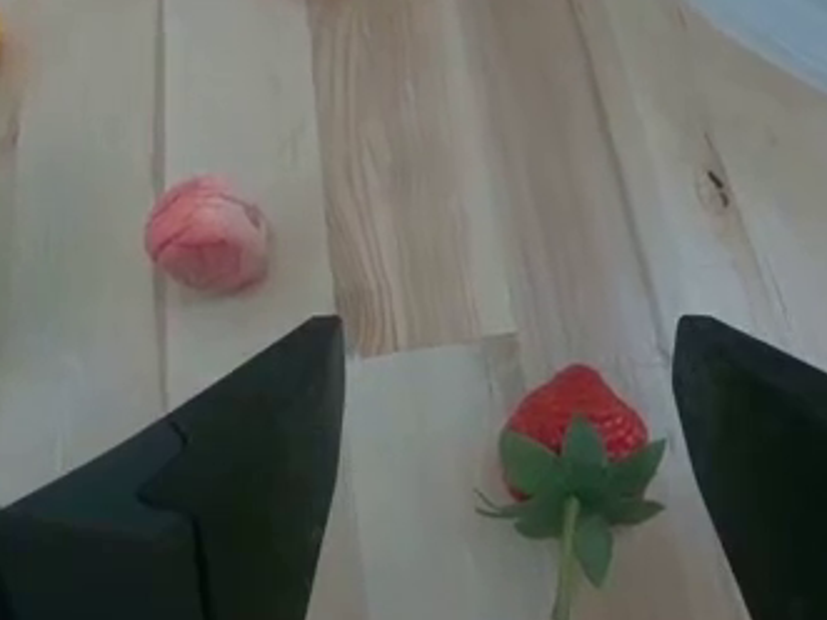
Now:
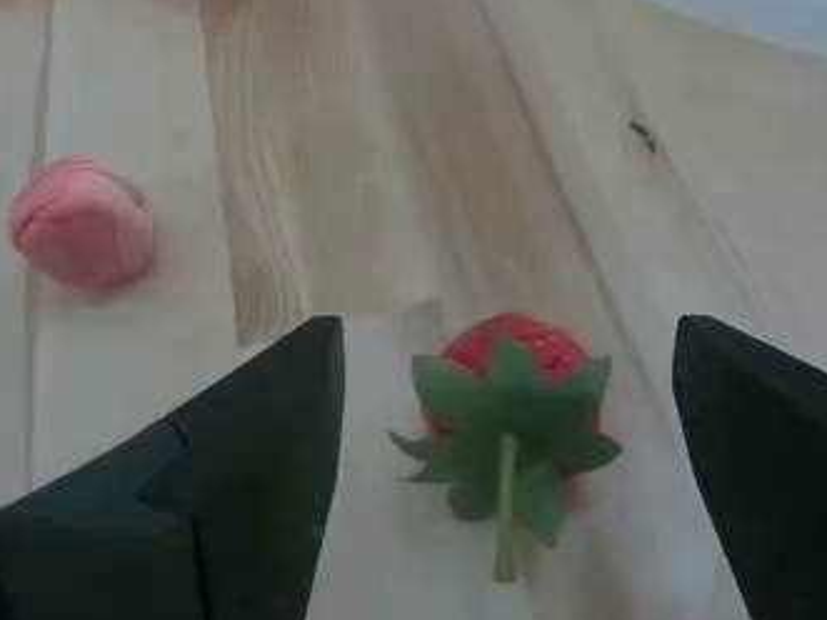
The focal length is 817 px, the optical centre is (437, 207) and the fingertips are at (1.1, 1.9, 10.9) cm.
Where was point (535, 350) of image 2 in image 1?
[604, 431]
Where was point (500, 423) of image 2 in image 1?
[567, 489]
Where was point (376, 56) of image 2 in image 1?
[472, 68]
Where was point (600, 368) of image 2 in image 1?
[656, 451]
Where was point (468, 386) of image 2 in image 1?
[544, 459]
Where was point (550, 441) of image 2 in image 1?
[606, 499]
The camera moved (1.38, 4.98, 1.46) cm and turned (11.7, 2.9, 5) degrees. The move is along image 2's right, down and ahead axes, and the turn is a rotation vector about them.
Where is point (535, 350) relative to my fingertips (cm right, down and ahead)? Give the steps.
In image 1: (604, 431)
Lens distortion: small
Corrected for the turn = (604, 431) rotated by (-11.7, -2.9, -5) degrees = (601, 605)
Parallax in y = 605 - 350 = 255 px
Pixels from centre = 605 - 207 = 398 px
Depth = (focal length * move down - pixels from centre * move ahead) / parallax = (817 * 4.98 - 398 * 1.46) / 255 = (4068.66 - 581.08) / 255 = 3487.58 / 255 = 13.7 cm
Right of the camera = (x - centre x) * depth / focal length = (535 - 437) * 13.7 / 817 = 1.6 cm
Down from the camera = (y - centre y) * depth / focal length = (350 - 207) * 13.7 / 817 = 2.4 cm
Offset = (right, down, depth) - fingertips = (1.6, 2.4, 13.7) - (1.1, 1.9, 10.9) = (0.5, 0.5, 2.8) cm
Between the fingers? no
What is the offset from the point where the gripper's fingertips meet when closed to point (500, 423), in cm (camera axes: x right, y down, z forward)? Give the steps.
In image 1: (567, 489)
Lens distortion: small
Corrected for the turn = (567, 489) rotated by (-11.7, -2.9, -5) degrees = (569, 677)
Parallax in y = 677 - 423 = 254 px
Pixels from centre = 677 - 207 = 470 px
Depth = (focal length * move down - pixels from centre * move ahead) / parallax = (817 * 4.98 - 470 * 1.46) / 254 = (4068.66 - 686.2) / 254 = 3382.46 / 254 = 13.3 cm
Right of the camera = (x - centre x) * depth / focal length = (500 - 437) * 13.3 / 817 = 1.0 cm
Down from the camera = (y - centre y) * depth / focal length = (423 - 207) * 13.3 / 817 = 3.5 cm
Offset = (right, down, depth) - fingertips = (1.0, 3.5, 13.3) - (1.1, 1.9, 10.9) = (-0.1, 1.6, 2.4) cm
Between the fingers? no
